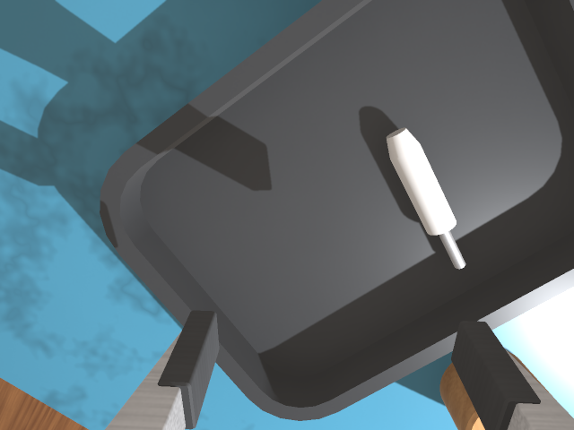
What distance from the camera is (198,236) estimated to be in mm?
137

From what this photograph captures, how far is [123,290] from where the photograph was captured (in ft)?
0.484

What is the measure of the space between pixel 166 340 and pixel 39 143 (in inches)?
3.55

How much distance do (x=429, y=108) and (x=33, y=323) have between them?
17.6cm

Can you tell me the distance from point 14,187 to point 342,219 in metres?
0.122

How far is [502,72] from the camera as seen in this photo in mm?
120

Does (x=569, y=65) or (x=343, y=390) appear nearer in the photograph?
(x=569, y=65)

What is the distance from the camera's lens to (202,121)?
109 mm

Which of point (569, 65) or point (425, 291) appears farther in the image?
point (425, 291)

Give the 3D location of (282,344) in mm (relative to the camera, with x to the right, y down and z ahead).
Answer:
(-2, 54, 151)

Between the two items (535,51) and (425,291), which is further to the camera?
(425,291)

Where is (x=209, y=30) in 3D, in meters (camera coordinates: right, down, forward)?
(-0.025, -0.060, 0.119)

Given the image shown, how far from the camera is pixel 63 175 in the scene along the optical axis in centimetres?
13.4

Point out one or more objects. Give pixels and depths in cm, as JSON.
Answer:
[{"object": "tray", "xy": [334, 206], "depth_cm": 13.4}, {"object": "plug", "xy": [423, 190], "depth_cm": 12.1}]

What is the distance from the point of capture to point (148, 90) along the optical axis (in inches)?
4.92

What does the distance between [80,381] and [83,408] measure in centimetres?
1.5

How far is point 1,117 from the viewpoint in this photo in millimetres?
128

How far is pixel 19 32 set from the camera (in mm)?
120
